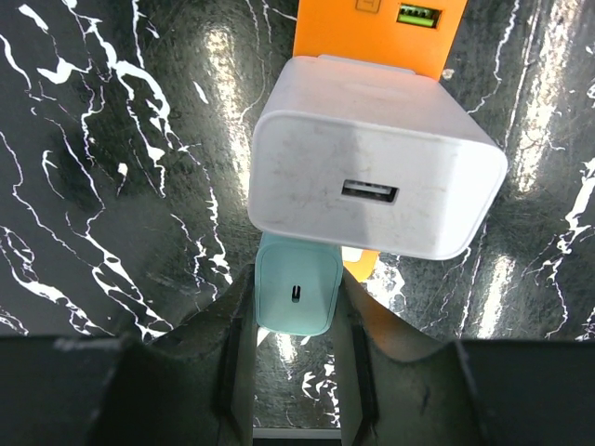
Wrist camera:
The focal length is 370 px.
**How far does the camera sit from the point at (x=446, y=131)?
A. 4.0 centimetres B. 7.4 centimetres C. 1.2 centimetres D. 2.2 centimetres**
B

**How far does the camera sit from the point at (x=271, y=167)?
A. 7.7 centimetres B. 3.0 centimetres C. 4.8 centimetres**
A

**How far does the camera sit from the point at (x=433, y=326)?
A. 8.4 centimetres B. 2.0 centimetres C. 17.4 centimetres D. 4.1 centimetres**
A

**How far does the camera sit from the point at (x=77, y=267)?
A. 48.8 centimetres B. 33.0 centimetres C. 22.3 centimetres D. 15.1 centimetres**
C

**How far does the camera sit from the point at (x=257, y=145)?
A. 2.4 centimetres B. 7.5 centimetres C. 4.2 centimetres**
B

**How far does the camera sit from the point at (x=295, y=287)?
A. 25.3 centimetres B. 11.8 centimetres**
B

